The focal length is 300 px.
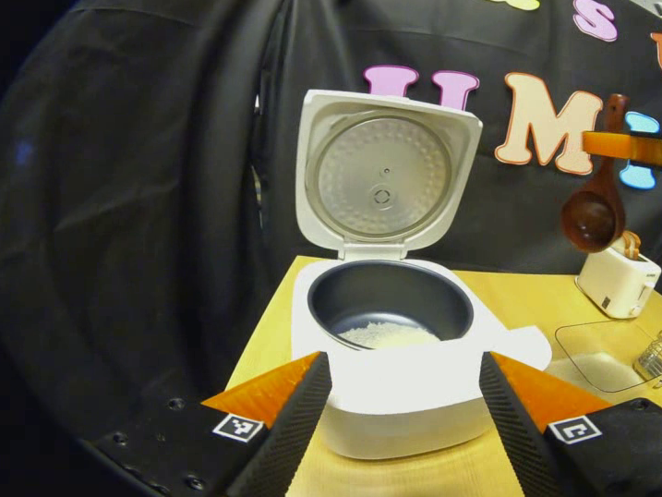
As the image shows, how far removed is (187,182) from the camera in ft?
1.828

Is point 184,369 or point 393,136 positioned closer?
point 393,136

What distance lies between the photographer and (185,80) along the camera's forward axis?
0.427m

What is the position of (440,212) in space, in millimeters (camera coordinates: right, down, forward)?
(148, -56, 378)

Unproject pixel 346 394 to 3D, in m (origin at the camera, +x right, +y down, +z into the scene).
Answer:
(0.004, 0.103, 0.163)

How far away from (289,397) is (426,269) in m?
0.308

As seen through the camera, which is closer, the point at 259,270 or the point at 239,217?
the point at 239,217

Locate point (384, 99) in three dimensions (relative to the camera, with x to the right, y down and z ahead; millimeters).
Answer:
(50, -188, 286)

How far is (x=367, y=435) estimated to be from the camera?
181 millimetres

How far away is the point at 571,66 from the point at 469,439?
0.965 m

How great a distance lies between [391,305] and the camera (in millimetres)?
405

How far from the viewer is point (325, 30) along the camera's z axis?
589 mm

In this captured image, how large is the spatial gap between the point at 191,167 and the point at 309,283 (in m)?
0.421

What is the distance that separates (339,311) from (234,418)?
1.035ft

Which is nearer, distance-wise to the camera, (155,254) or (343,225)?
(343,225)

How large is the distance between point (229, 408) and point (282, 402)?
0.87 inches

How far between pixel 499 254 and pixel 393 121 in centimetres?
61.4

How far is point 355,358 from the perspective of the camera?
18.9 centimetres

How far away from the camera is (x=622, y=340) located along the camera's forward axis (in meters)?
0.359

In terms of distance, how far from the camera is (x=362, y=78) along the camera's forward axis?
64.7 cm

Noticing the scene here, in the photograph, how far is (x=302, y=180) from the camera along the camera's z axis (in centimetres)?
33.9
